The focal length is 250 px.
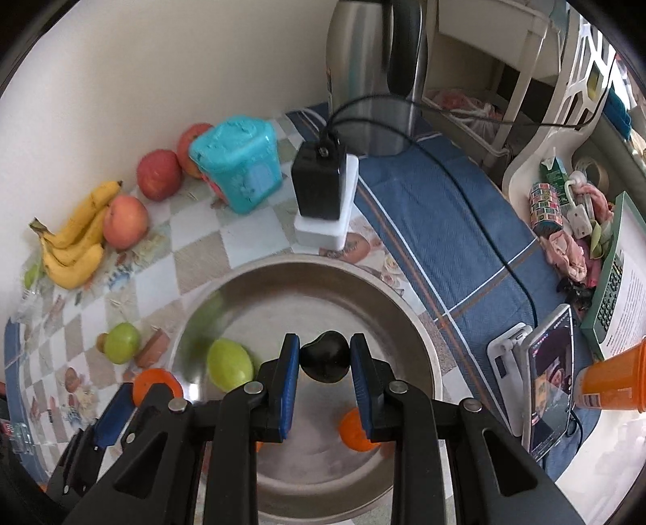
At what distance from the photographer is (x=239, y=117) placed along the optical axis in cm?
22.3

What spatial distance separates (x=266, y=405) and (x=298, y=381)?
13.9 cm

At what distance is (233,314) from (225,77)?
1.122 feet

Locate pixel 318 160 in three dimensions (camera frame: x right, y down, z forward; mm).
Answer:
(-2, -86, 169)

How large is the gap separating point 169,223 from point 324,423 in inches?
11.66

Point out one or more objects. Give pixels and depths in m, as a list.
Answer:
- dark plum (325,362): 0.111 m

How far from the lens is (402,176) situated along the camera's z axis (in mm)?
282

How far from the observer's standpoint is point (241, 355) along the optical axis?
0.184 m

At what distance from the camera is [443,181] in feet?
0.908

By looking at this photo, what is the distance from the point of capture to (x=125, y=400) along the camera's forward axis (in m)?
0.115

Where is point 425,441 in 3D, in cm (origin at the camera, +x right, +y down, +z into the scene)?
(2.7, 4.3, 5.0)

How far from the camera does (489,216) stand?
0.254 meters

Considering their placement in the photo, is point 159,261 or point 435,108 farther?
point 435,108

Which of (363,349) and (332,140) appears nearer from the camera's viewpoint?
(363,349)

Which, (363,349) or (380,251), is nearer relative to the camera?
(363,349)

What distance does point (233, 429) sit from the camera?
2.10 inches

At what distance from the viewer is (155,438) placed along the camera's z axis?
46 mm

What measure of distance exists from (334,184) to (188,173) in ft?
0.784
